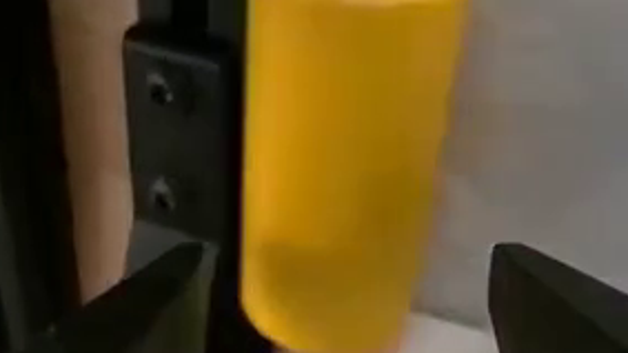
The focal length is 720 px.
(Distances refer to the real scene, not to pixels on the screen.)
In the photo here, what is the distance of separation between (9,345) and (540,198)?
134mm

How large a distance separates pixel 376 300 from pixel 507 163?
3.3 centimetres

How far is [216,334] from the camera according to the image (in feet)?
0.44

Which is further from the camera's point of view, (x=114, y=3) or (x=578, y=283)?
(x=114, y=3)

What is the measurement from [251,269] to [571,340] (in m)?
0.06

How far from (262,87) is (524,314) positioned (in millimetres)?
46

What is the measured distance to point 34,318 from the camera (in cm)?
17.2

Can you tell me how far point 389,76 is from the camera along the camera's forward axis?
0.10 metres

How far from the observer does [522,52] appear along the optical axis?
116 millimetres

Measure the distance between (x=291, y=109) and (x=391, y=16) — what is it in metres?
0.02

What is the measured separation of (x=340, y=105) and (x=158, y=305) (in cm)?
3.7

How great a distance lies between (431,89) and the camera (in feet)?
0.34

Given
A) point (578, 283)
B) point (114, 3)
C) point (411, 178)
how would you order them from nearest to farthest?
point (578, 283), point (411, 178), point (114, 3)

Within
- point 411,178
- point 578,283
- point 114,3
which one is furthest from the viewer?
point 114,3

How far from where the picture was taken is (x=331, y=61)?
9.6 centimetres

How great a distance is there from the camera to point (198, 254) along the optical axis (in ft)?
0.33

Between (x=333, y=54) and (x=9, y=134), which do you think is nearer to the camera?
(x=333, y=54)

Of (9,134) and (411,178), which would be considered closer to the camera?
(411,178)

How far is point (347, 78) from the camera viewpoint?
97 millimetres

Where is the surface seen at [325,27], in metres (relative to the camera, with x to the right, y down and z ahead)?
(0.001, -0.019, 0.094)

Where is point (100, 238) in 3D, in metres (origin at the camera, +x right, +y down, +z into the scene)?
(-0.053, 0.015, 0.174)

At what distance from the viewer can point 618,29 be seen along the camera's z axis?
10.9 cm

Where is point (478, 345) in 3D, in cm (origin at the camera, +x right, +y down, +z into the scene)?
(3.2, 3.3, 14.3)
